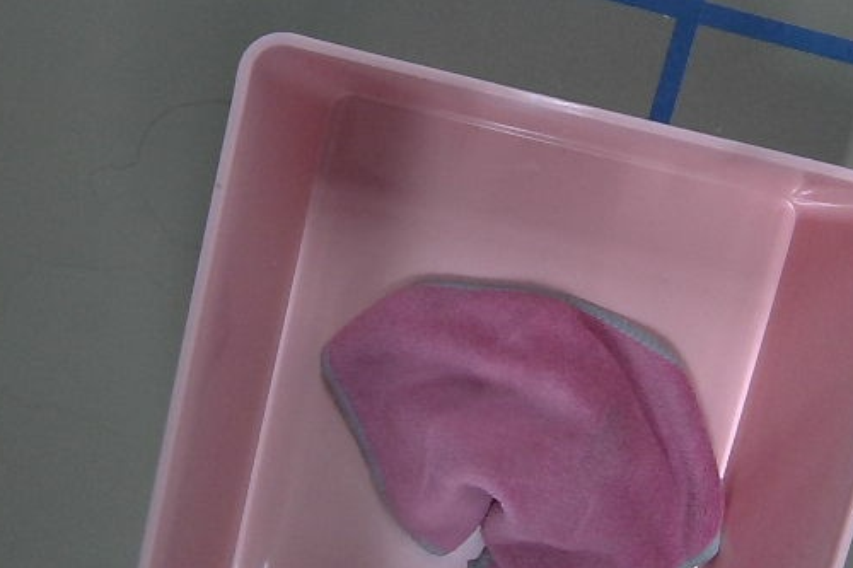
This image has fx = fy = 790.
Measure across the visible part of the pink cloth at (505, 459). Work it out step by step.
Physical size: about 14.6 cm
Edge pixels: (410, 536), (658, 337)
Size in pixels = sqrt((658 - 410)^2 + (536 - 337)^2) = 318 px
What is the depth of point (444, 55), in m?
0.361
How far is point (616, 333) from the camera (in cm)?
36.9
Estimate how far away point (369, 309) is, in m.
0.372
